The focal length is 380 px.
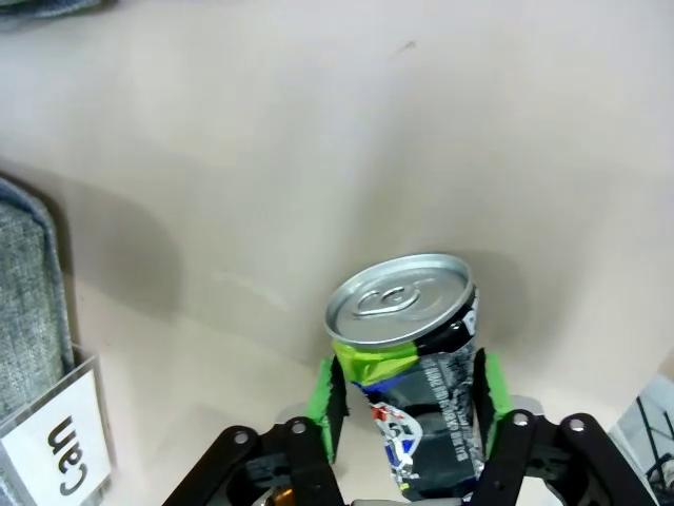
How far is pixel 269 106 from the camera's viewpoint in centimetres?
12.1

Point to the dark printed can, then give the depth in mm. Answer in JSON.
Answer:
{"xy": [405, 337], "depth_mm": 104}

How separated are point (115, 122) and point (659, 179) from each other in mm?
220

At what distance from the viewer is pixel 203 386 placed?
174 mm

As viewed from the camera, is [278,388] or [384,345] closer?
[384,345]

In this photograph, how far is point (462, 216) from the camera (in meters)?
0.13

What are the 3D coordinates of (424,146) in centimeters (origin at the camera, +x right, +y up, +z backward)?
(3.1, 3.9, -12.1)

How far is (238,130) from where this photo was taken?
4.91 inches

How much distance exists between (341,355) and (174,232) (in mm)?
82

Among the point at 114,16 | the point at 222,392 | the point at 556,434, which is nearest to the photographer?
the point at 556,434

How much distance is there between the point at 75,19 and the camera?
110mm

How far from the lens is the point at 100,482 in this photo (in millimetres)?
217

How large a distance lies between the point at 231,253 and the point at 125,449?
0.568 feet

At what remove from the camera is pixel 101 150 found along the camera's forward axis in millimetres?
131

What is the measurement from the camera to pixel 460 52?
0.352ft

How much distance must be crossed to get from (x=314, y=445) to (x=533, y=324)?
10.5 centimetres

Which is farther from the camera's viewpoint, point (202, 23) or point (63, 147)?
point (63, 147)

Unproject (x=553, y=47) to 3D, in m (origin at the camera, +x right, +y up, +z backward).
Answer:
(0.076, 0.074, -0.101)
